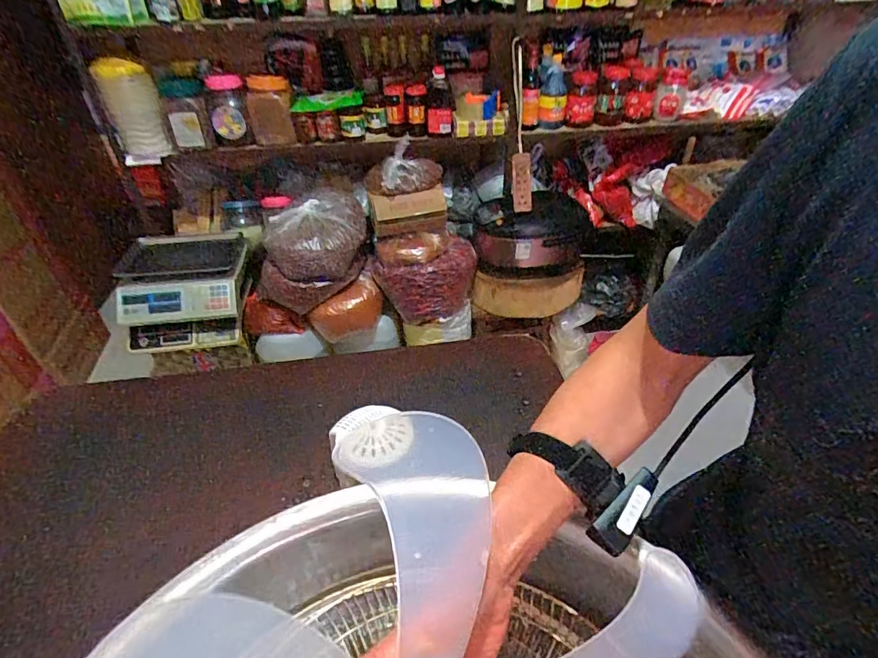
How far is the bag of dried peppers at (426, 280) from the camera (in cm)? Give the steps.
Endpoints: (377, 283), (476, 254)
True size ≈ 31.7 cm
Apparent size = sqrt((476 - 377)^2 + (283 - 254)^2) = 103 px
Focal length ≈ 480 px
Distance = focal length * true size / apparent size = 480 * 31.7 / 103 = 147.7 cm
